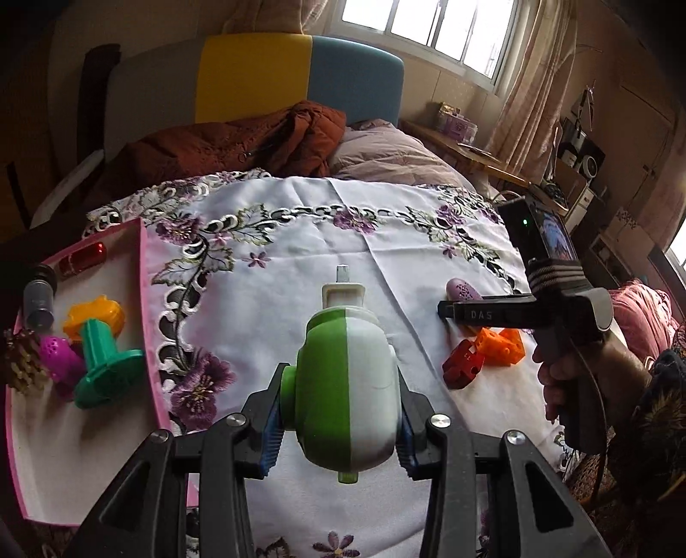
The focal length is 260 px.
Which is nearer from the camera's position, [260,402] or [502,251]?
[260,402]

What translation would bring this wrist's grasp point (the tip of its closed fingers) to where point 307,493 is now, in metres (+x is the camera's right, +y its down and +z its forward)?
(-0.019, 0.088, 0.004)

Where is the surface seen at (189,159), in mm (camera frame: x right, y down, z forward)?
(-341, -324, 475)

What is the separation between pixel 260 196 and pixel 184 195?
11.9 cm

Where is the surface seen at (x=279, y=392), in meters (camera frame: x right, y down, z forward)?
(-0.022, 0.034, 0.093)

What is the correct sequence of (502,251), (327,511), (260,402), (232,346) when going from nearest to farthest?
(260,402), (327,511), (232,346), (502,251)

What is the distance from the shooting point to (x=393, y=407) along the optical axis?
0.08 meters

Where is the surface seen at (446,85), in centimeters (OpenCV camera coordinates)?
(58.5, -114.8, 96.8)

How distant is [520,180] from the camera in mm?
893

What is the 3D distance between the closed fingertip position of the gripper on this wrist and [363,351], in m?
0.05

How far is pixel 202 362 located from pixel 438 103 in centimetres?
155.0

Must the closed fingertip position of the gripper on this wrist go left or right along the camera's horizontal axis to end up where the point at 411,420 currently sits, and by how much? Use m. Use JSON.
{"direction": "right", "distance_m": 0.024}

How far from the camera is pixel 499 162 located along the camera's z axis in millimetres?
972

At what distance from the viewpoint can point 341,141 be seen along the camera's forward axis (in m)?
0.63

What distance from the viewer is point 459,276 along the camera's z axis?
12.77 inches

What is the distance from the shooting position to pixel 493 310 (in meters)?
0.17

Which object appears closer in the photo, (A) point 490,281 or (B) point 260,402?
(B) point 260,402

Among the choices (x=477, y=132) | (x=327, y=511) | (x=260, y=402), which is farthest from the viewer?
(x=477, y=132)

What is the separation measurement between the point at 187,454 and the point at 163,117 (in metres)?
0.96

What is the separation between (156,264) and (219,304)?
0.10 meters

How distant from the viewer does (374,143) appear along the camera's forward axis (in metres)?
0.62

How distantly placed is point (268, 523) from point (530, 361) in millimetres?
308

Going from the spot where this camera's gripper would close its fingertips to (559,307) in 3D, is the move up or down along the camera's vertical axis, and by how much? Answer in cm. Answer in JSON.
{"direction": "up", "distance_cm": 3.0}

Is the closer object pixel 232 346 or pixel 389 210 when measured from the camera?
pixel 232 346

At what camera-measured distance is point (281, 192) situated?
14.39 inches

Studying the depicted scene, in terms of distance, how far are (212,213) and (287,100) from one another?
659mm

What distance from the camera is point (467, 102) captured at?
105.8 centimetres
